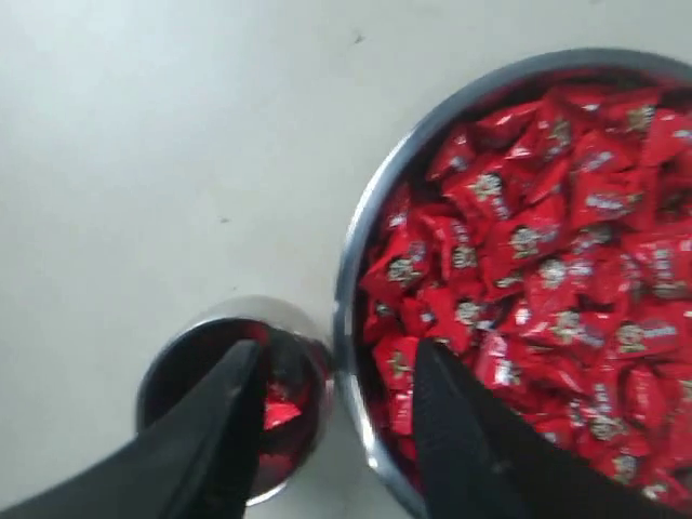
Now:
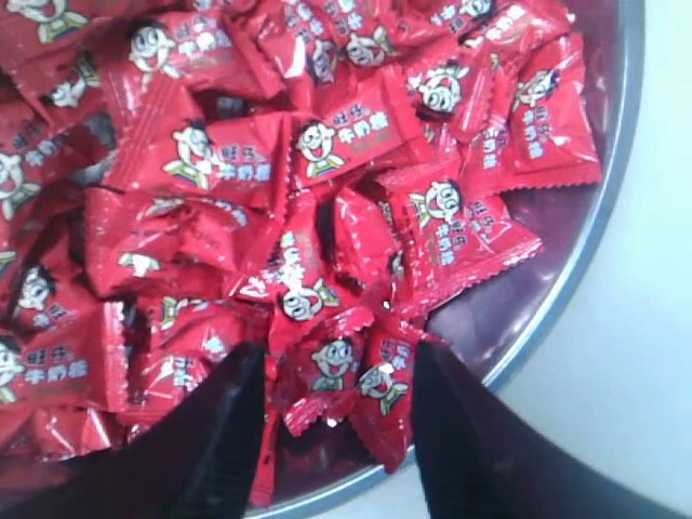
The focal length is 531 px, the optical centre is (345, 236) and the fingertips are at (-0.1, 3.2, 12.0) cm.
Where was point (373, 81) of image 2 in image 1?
[666, 308]
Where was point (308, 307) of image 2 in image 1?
[609, 432]
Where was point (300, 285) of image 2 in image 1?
[605, 416]
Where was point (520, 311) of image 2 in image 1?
out of view
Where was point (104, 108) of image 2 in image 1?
[523, 293]
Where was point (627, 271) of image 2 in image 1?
out of view
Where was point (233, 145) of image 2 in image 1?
[588, 325]
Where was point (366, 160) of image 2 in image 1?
[658, 351]
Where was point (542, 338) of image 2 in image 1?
out of view
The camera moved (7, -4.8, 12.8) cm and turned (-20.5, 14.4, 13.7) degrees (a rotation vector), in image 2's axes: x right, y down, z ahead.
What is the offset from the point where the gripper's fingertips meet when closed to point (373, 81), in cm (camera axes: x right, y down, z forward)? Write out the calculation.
In image 1: (666, 308)
Lens distortion: small
Without the rotation = (666, 308) rotated by (20.5, -14.4, -13.7) degrees = (498, 61)
Parallax in x = 498 − 373 = 125 px
Pixels from centre = 498 − 345 = 153 px
Depth = (focal length × move right − pixels from centre × move ahead) ÷ parallax = (531 × 7 − 153 × 12.8) ÷ 125 = (3717 − 1958.4) ÷ 125 = 1758.6 ÷ 125 = 14.1 cm
Right of the camera = (x − centre x) × depth ÷ focal length = (373 − 345) × 14.1 ÷ 531 = 0.7 cm
Down from the camera = (y − centre y) × depth ÷ focal length = (81 − 236) × 14.1 ÷ 531 = -4.1 cm
Offset = (right, down, depth) − fingertips = (0.7, -4.1, 14.1) − (-0.1, 3.2, 12.0) = (0.8, -7.3, 2.1) cm
Between the fingers? no
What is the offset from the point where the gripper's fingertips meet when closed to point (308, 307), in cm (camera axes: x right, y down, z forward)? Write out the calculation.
In image 1: (609, 432)
Lens distortion: small
Without the rotation = (609, 432) rotated by (20.5, -14.4, -13.7) degrees = (463, 183)
Parallax in x = 463 − 308 = 155 px
Pixels from centre = 463 − 345 = 118 px
Depth = (focal length × move right − pixels from centre × move ahead) ÷ parallax = (531 × 7 − 118 × 12.8) ÷ 155 = (3717 − 1510.4) ÷ 155 = 2206.6 ÷ 155 = 14.2 cm
Right of the camera = (x − centre x) × depth ÷ focal length = (308 − 345) × 14.2 ÷ 531 = -1.0 cm
Down from the camera = (y − centre y) × depth ÷ focal length = (307 − 236) × 14.2 ÷ 531 = 1.9 cm
Offset = (right, down, depth) − fingertips = (-1.0, 1.9, 14.2) − (-0.1, 3.2, 12.0) = (-0.9, -1.3, 2.2) cm
Between the fingers? no
